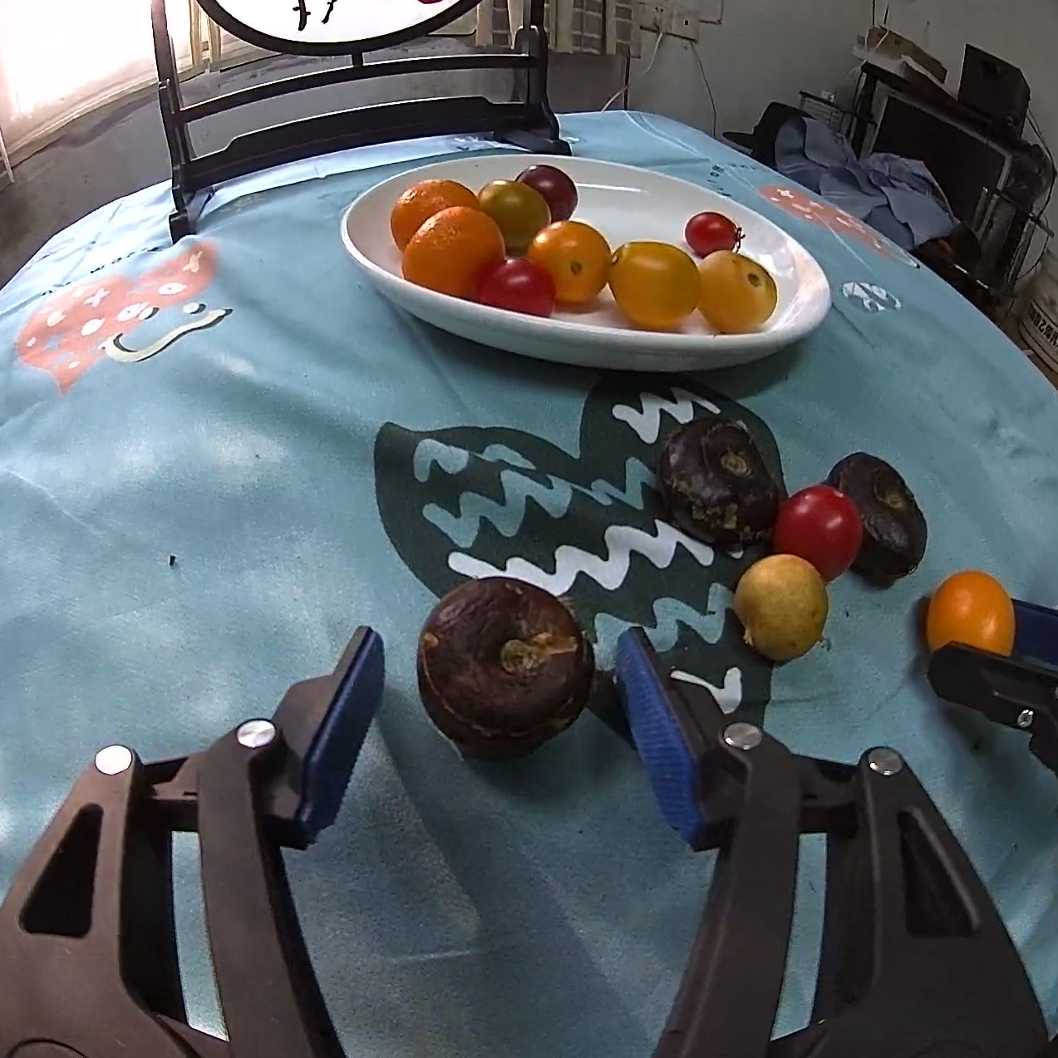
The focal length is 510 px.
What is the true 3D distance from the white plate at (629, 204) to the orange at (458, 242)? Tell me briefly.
~18.9 centimetres
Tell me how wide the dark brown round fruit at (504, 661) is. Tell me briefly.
Close to 3.9 centimetres.
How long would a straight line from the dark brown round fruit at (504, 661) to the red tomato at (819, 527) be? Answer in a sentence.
I'd say 9.6 centimetres.
